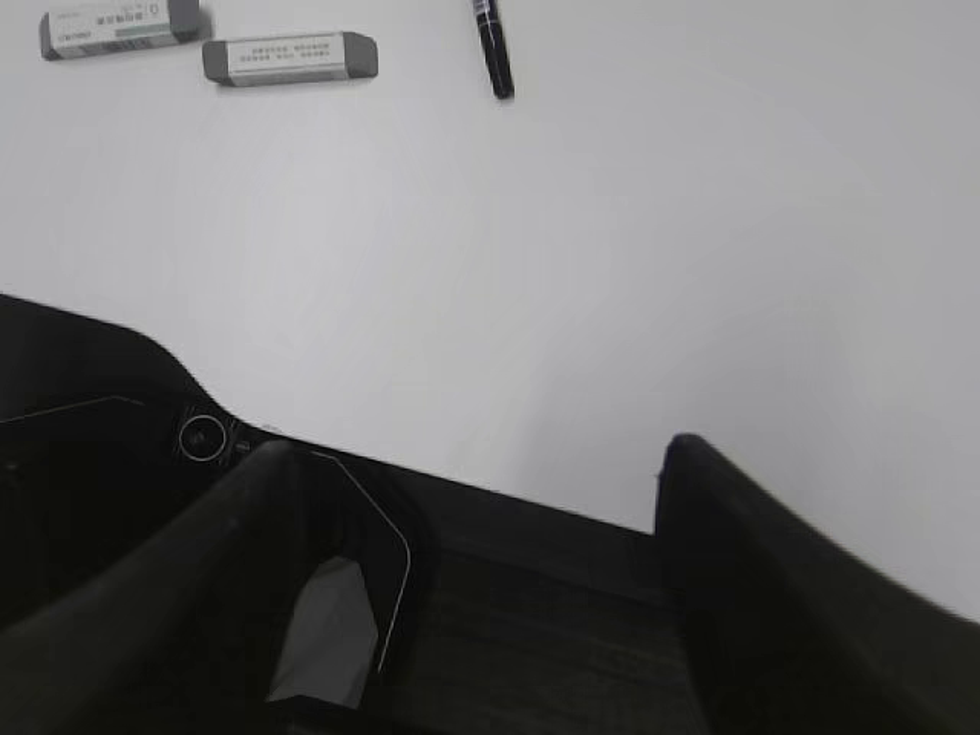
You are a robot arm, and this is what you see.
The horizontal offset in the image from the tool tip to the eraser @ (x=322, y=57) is 5.7 cm left.
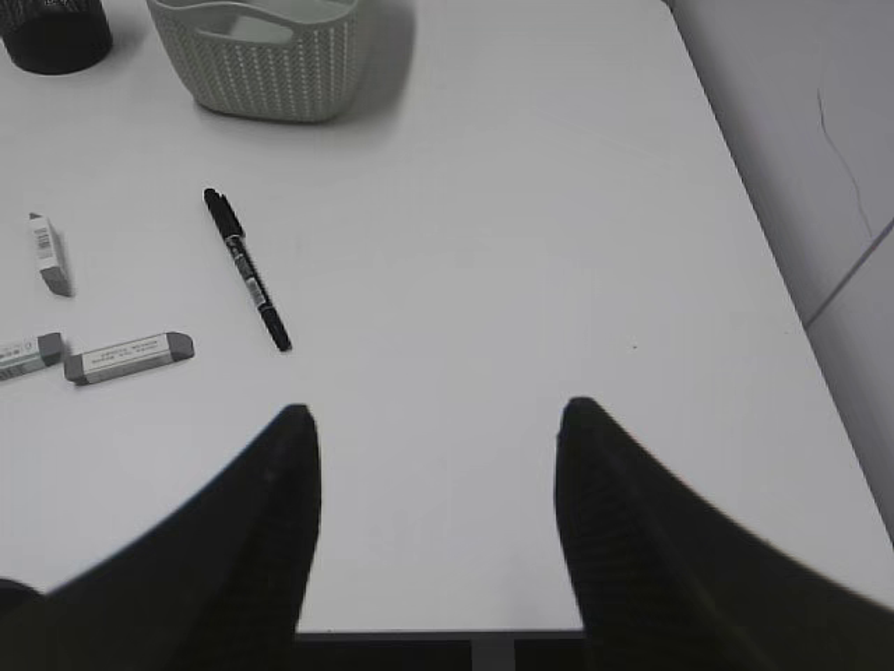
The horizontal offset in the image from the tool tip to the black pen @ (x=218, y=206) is 14.0 cm left.
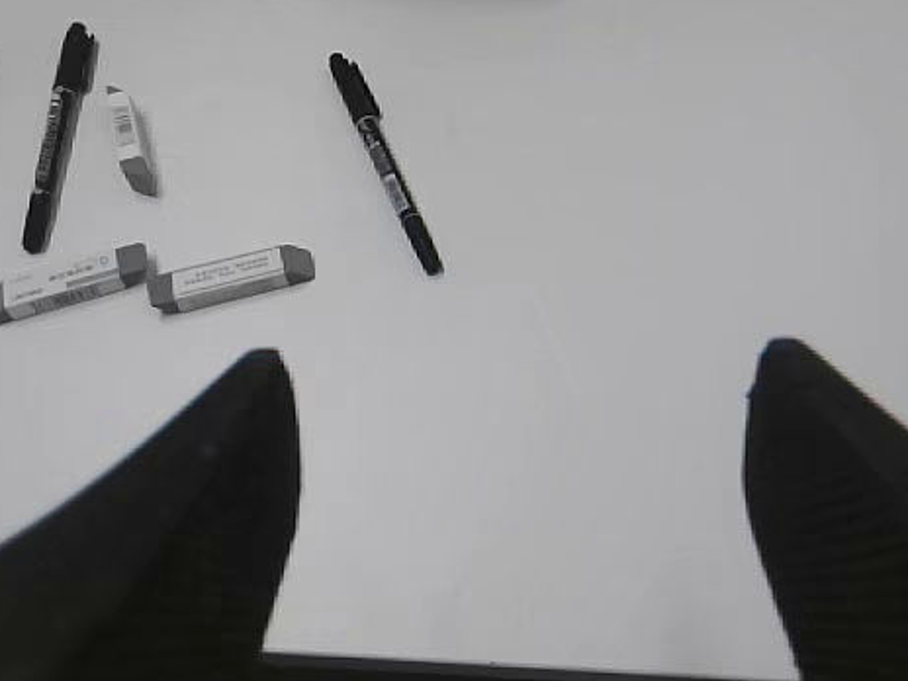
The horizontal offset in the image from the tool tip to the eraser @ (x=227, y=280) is 11.8 cm left.
